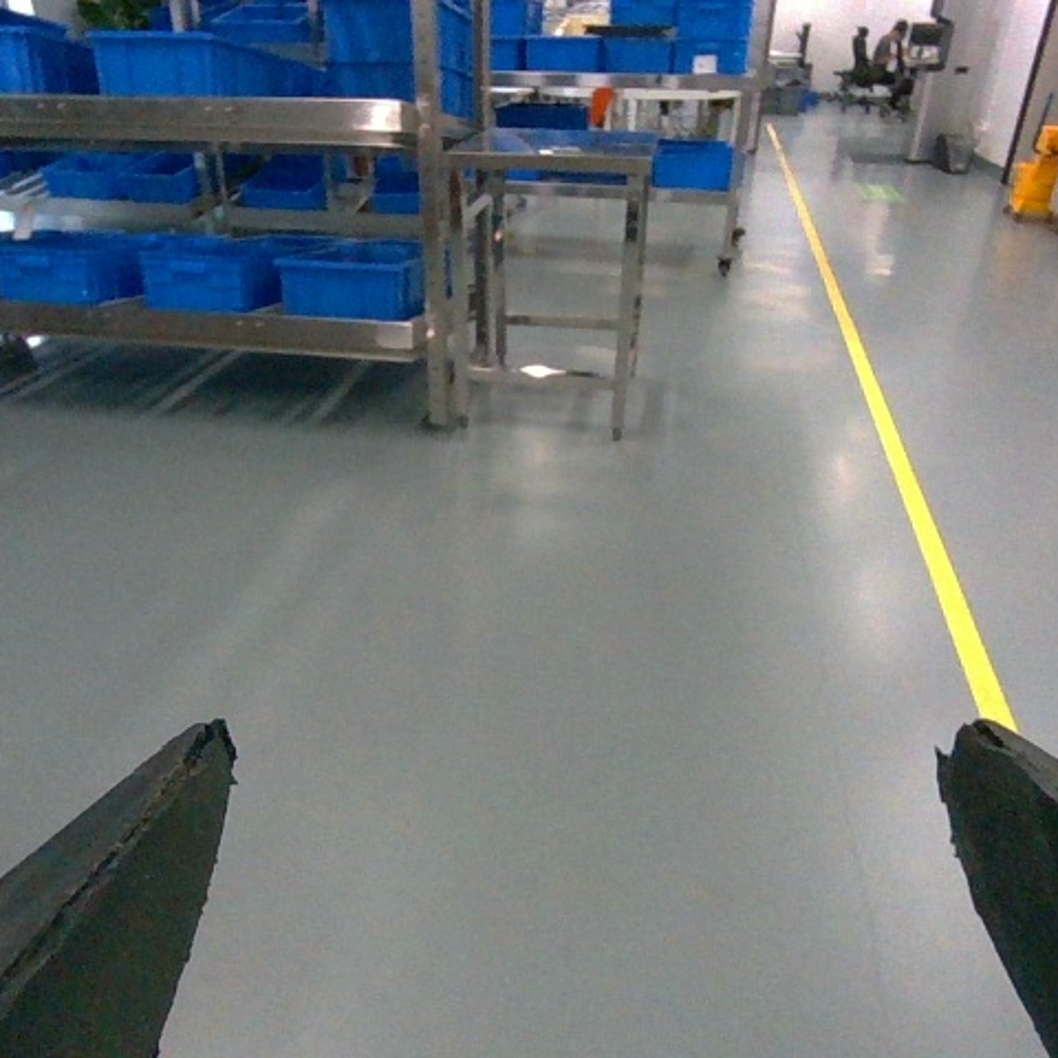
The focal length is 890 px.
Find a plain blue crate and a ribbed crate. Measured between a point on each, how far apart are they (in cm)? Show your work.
Plain blue crate: at (351, 281), depth ≈ 238.4 cm
Ribbed crate: at (29, 56), depth ≈ 223.7 cm
Gap across the image ≈ 95.5 cm
Depth gap = 238.4 − 223.7 = 14.7 cm
Distance = √(gap across the image² + depth gap²) = √(95.5² + 14.7²) = 96.6 cm
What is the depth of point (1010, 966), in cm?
9.0
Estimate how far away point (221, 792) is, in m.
0.098
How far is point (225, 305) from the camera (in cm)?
251.8
